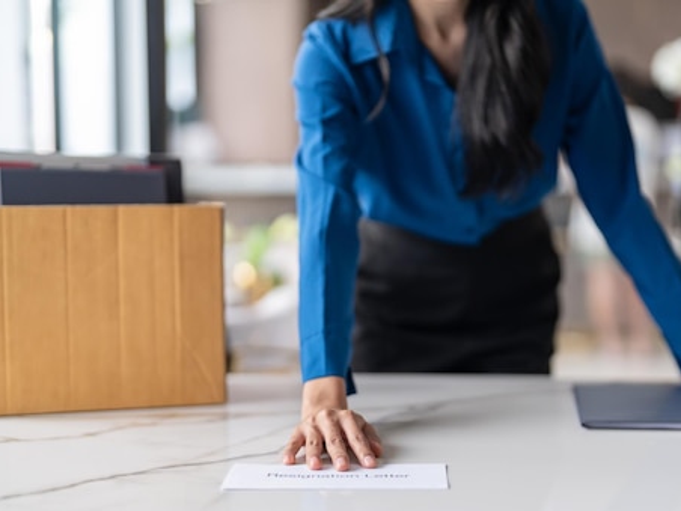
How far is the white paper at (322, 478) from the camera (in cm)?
88.9
